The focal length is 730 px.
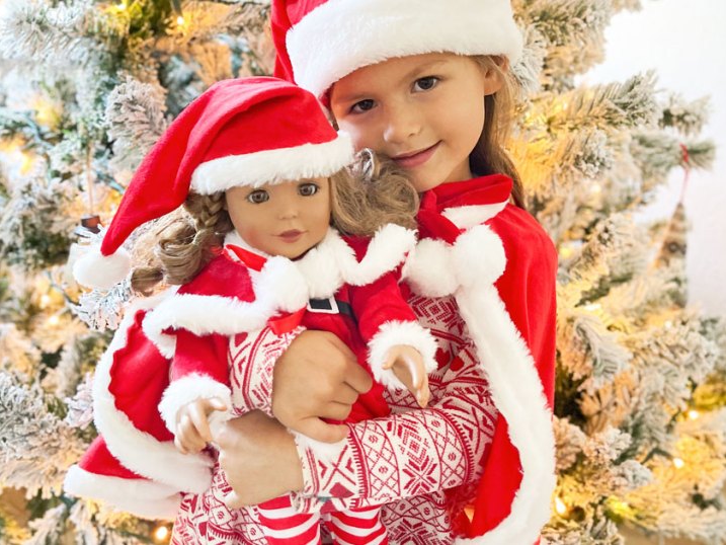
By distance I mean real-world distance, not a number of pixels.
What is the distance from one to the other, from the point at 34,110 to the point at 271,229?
0.66 meters

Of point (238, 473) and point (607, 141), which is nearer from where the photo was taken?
point (238, 473)

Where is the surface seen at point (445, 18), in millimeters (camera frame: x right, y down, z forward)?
(67, -209, 605)

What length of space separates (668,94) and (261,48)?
0.57 m

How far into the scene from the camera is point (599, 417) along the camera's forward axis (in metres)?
1.03

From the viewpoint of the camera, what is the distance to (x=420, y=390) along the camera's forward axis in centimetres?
54

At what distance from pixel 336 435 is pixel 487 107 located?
1.14ft

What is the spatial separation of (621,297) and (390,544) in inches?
22.5

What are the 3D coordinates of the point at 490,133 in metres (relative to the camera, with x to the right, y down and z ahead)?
(0.12, -0.14, 0.72)

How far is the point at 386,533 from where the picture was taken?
0.69 m

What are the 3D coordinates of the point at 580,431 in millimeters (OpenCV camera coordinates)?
(280, 204, 955)

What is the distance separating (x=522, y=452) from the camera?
24.4 inches

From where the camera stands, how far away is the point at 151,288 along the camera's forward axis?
0.62 m

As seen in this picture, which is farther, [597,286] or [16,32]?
[597,286]

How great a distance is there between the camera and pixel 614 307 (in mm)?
1107

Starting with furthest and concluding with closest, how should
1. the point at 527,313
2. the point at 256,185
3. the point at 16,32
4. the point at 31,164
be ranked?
the point at 31,164 > the point at 16,32 > the point at 527,313 > the point at 256,185

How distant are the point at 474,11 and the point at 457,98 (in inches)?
2.8

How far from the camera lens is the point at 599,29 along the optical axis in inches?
34.4

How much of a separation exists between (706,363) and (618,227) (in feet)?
0.80

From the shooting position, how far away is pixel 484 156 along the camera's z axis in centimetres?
73

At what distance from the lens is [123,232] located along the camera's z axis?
56 cm

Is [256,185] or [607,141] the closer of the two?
[256,185]

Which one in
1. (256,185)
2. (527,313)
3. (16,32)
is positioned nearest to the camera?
(256,185)
